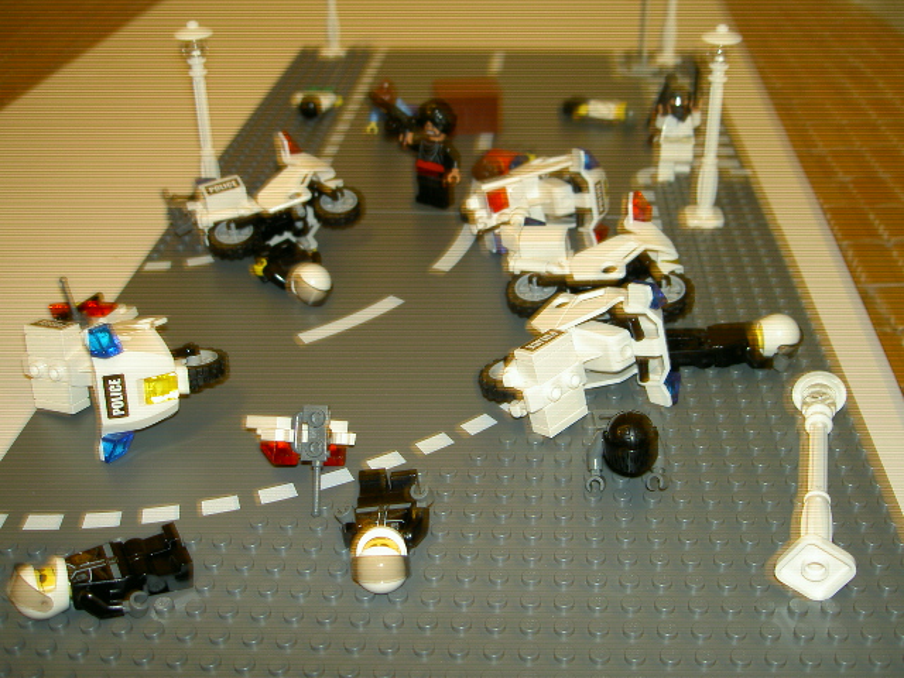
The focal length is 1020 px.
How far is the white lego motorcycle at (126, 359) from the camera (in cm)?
30.1
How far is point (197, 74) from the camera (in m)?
0.421
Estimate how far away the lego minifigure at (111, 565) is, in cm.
24.1
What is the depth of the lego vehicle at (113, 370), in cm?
30.1
